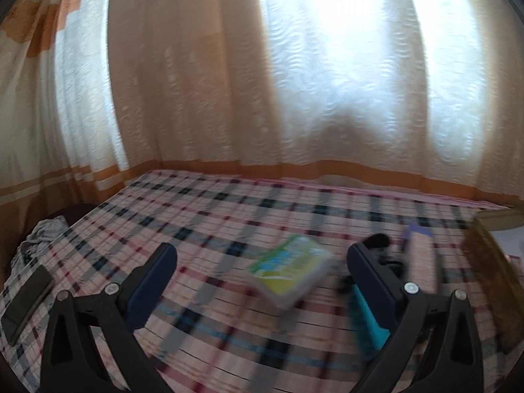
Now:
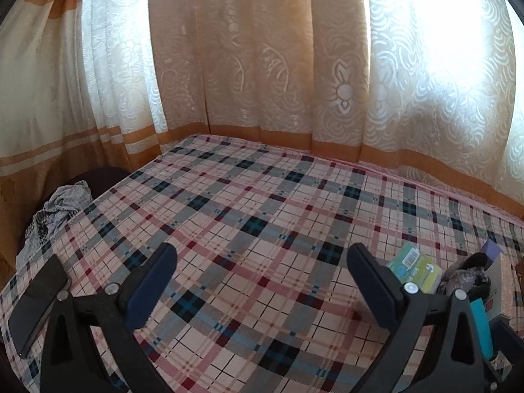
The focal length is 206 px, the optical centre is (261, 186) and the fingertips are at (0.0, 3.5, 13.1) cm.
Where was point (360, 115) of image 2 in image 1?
[274, 137]
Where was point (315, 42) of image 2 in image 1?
[231, 83]
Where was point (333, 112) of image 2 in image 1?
[250, 139]
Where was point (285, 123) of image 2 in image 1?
[217, 154]
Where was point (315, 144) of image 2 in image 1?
[242, 168]
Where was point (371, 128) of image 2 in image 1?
[283, 147]
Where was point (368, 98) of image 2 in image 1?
[277, 122]
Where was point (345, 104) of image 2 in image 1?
[258, 130]
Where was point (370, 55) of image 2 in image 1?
[273, 86]
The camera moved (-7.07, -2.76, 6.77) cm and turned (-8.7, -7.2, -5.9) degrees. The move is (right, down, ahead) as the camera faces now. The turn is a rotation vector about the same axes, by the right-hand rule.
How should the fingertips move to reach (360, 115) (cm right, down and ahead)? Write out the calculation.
Same point in image 1: (274, 137)
Lens distortion: too large to triangulate
Depth by eye ~ 26.5 cm
Right of the camera ~ 14.7 cm
Down from the camera ~ -10.5 cm
From the fingertips = (right, down, depth) - fingertips = (14.7, -10.5, 26.5) - (0.0, 3.5, 13.1) = (14.7, -14.0, 13.4) cm
Would the fingertips close on that exact spot? no
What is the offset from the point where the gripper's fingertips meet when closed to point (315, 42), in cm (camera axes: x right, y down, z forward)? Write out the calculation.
Same point in image 1: (231, 83)
Lens distortion: too large to triangulate
Depth by eye ~ 22.6 cm
Right of the camera ~ 7.5 cm
Down from the camera ~ -19.8 cm
From the fingertips = (right, down, depth) - fingertips = (7.5, -19.8, 22.6) - (0.0, 3.5, 13.1) = (7.5, -23.3, 9.5) cm
Would the fingertips close on that exact spot? no
